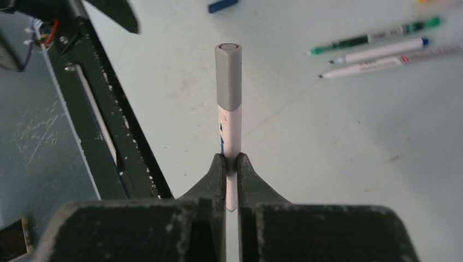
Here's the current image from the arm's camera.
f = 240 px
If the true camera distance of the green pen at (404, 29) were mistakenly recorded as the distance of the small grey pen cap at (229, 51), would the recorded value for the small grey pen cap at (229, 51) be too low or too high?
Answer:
too high
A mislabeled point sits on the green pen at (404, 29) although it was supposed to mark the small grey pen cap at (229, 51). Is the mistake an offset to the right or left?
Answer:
right
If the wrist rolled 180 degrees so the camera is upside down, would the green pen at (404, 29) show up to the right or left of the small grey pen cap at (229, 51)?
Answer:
left
